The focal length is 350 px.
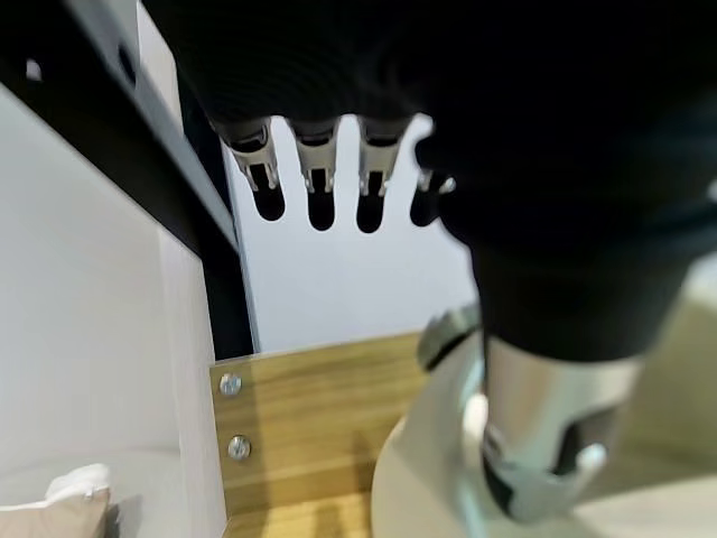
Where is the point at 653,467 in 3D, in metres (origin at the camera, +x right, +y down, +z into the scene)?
(0.073, 0.045, 0.089)

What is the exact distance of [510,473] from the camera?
0.072 meters

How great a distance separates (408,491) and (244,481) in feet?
0.164

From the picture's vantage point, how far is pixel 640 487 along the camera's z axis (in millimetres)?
81

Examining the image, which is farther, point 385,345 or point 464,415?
point 385,345

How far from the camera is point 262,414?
108mm

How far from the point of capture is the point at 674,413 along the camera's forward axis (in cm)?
10.6

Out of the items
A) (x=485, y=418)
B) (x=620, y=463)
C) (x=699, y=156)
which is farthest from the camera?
(x=620, y=463)

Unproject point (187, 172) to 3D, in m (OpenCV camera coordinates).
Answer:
(-0.048, -0.032, 0.093)

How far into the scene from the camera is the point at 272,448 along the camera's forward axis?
10.8cm

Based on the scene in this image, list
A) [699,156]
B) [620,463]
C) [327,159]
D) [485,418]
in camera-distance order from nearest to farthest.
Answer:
[699,156] < [485,418] < [620,463] < [327,159]

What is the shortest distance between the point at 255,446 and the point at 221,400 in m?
0.018

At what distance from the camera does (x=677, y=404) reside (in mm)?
106

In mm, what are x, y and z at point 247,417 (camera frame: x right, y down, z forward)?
(-37, 39, 109)

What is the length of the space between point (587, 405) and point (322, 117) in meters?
0.064

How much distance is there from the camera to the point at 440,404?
0.258 feet

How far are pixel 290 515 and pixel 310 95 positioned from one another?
0.111 m

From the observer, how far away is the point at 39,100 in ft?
0.201

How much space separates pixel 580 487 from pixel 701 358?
6.5cm

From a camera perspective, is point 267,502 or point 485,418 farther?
point 267,502

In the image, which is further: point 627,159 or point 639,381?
point 639,381

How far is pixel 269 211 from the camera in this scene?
0.145 m
